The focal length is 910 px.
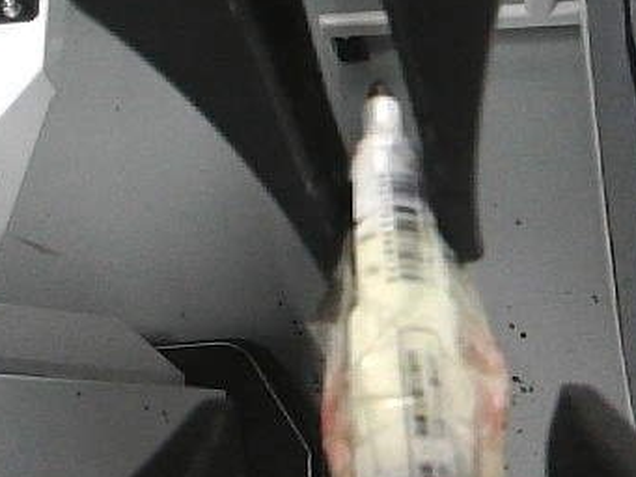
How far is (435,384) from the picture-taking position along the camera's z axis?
111 millimetres

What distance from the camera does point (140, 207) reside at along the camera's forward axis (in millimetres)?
1254

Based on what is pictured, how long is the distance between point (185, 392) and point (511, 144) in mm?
557

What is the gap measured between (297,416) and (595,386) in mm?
352

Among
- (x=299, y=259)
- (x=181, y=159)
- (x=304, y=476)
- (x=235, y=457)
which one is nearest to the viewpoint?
(x=304, y=476)

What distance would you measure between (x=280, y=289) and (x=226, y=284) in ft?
0.237

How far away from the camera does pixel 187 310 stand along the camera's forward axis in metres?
1.195

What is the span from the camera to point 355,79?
1269 mm

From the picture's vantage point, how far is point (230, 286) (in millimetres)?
1197

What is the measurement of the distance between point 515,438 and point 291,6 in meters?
0.988

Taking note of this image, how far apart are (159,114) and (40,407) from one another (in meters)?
0.696

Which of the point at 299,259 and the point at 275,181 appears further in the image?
the point at 299,259

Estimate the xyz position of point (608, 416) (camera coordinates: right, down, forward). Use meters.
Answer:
(0.034, 0.021, 0.104)

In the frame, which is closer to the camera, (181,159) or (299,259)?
(299,259)

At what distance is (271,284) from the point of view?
1.189 m

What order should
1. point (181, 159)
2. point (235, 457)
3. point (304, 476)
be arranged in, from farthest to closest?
point (181, 159) > point (235, 457) > point (304, 476)

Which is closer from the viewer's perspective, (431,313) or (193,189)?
(431,313)

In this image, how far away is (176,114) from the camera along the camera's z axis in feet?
4.249

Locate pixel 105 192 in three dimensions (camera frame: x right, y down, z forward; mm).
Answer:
(-286, -62, 1269)

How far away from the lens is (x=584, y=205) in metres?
1.137

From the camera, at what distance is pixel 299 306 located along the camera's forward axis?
1170 millimetres

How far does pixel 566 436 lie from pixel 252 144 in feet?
0.189

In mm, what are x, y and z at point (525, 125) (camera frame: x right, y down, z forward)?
(275, -150, 1191)
